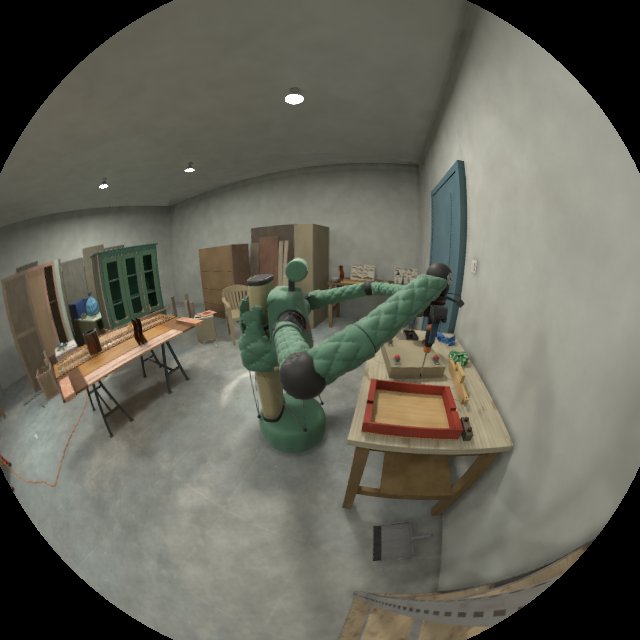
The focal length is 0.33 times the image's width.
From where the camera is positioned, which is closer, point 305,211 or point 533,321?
point 533,321

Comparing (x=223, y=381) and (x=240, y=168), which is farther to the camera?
(x=240, y=168)

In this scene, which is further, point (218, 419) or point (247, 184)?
point (247, 184)

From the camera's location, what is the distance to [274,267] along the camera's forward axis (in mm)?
3771

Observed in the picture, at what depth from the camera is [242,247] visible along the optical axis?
3.66 metres

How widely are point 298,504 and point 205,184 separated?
18.339ft

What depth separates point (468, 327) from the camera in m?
1.20

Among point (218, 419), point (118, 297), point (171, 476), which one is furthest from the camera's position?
point (118, 297)

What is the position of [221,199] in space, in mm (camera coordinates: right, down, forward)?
(-2365, -2894, 4146)

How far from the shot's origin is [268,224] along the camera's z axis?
404.8 centimetres

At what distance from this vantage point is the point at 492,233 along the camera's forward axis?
0.83 metres

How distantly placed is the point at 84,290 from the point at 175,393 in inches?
159.00

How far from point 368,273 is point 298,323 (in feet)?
9.67

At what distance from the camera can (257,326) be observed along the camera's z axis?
1098 mm

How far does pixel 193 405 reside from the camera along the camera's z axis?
68.36 inches

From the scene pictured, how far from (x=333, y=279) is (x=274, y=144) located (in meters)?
2.40

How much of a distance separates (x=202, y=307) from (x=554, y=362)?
603.1 cm

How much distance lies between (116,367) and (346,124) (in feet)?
11.37

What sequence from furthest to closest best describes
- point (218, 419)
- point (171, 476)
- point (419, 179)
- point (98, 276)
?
point (419, 179), point (98, 276), point (218, 419), point (171, 476)

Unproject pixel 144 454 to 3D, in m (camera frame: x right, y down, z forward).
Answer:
(-1.436, 1.100, 1.056)

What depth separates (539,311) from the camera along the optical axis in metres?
0.48

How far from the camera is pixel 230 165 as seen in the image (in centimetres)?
291.1

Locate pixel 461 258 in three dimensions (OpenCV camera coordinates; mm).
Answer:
(1053, -457, 1289)
